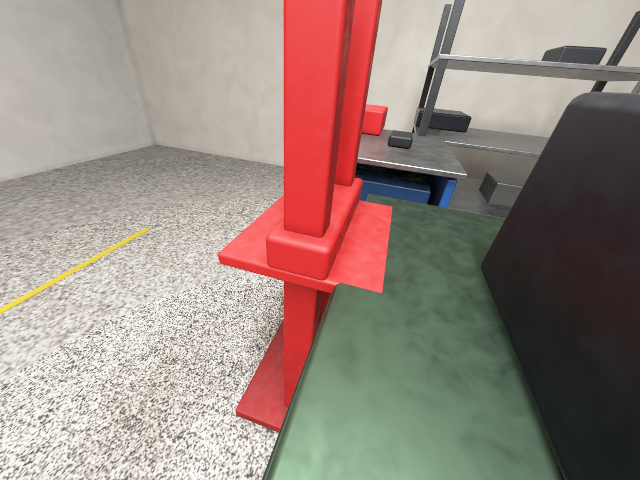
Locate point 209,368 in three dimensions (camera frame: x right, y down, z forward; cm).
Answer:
(-55.3, 64.3, 125.8)

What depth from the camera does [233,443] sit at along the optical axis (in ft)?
3.33

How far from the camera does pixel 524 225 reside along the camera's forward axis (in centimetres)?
50.8

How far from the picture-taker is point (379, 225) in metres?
0.85

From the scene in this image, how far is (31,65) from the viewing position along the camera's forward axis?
111.91 inches

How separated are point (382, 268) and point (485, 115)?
3344 millimetres

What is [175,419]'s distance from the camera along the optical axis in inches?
42.00

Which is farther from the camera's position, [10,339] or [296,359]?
[10,339]

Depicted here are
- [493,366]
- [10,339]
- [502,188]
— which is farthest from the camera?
[502,188]

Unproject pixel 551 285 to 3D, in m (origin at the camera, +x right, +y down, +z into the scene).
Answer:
(0.368, 0.072, 0.400)

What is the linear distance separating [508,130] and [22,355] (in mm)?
4529

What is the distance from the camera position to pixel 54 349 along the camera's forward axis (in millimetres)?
1277

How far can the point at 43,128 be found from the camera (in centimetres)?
305.4

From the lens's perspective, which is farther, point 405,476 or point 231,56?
point 231,56

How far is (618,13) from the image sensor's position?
7.653 ft

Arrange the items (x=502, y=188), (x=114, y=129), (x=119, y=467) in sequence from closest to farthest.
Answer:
(x=119, y=467), (x=502, y=188), (x=114, y=129)

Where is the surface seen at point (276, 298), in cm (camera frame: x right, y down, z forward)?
(-29.1, 39.2, 168.1)

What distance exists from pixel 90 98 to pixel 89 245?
2790 millimetres

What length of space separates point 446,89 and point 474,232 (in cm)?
291.5

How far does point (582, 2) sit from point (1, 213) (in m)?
5.71

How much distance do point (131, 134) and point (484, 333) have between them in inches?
208.36

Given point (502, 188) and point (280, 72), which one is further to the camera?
point (280, 72)

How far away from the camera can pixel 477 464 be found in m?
0.33
